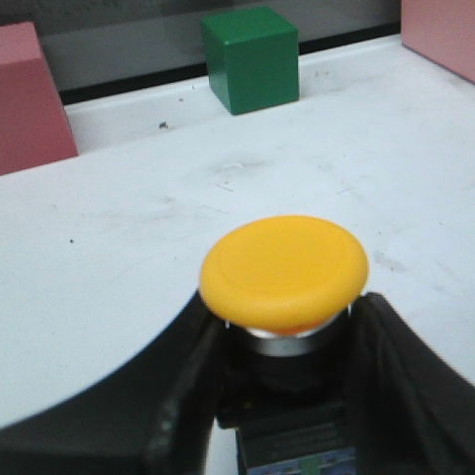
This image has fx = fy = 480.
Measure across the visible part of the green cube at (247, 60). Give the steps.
True span ≈ 6.1 cm
Opposite edges: (208, 66), (297, 53)
Span in pixels = √((297 - 208)² + (66 - 53)²) = 90 px
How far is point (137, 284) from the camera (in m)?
0.206
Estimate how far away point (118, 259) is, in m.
0.217
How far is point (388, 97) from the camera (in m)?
0.332
